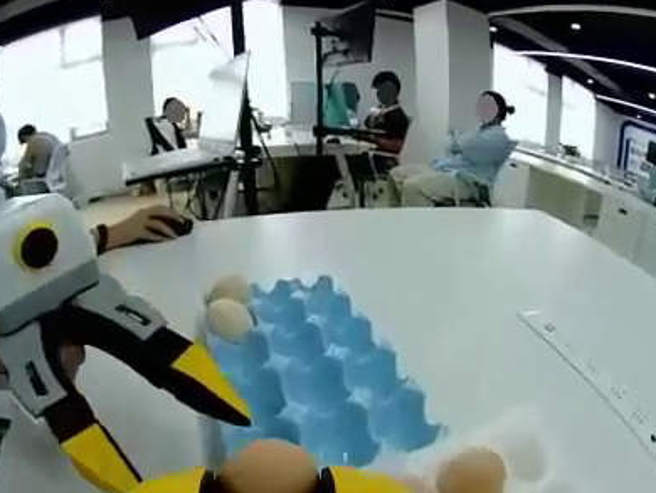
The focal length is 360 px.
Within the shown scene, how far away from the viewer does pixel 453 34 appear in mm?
3563

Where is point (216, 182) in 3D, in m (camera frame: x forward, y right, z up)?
(2.342, -0.755, 0.459)

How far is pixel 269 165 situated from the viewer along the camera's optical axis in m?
2.293

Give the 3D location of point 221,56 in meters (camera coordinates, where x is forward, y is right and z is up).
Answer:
(3.982, -1.247, 2.527)

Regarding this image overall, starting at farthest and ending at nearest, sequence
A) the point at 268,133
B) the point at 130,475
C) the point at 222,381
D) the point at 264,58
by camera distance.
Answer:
the point at 264,58 → the point at 268,133 → the point at 222,381 → the point at 130,475

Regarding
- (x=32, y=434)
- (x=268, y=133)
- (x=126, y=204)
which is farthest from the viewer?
(x=126, y=204)

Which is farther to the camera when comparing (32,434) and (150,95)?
(150,95)

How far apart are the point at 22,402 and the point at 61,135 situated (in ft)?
16.383

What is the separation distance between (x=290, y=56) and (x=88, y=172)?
307.1 centimetres

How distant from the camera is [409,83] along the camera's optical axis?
4771 millimetres

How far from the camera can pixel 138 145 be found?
4004mm

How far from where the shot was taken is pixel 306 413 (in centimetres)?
21.1

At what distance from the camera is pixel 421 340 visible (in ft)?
1.153

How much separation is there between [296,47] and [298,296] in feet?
15.612

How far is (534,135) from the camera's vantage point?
17.736 feet

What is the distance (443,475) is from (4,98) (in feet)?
18.310

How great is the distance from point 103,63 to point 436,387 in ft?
16.380

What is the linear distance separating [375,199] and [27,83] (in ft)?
15.161

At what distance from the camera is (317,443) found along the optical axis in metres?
0.200

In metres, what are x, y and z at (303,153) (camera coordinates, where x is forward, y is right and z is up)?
(2.171, -0.138, 0.583)

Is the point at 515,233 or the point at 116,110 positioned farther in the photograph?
the point at 116,110

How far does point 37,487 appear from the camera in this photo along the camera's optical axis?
0.141 meters

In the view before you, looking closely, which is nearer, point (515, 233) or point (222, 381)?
point (222, 381)
